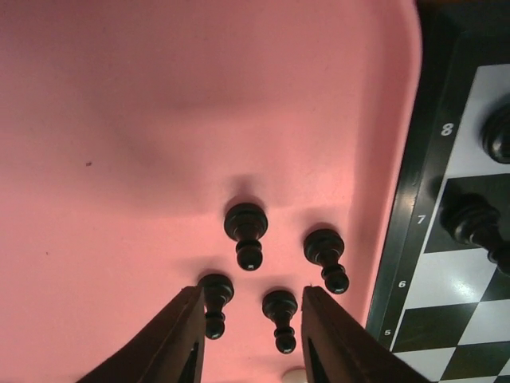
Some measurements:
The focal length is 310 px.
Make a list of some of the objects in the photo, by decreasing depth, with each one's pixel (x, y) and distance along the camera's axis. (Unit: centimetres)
black chess pawn: [280, 306], 13.3 cm
chessboard: [439, 304], 12.8 cm
black chess pawn: [218, 289], 12.6 cm
black chess pawn: [323, 247], 11.6 cm
black chess pawn: [245, 223], 10.7 cm
black chess pawn: [472, 221], 9.9 cm
pink tray: [128, 129], 9.4 cm
black chess pawn: [496, 130], 8.4 cm

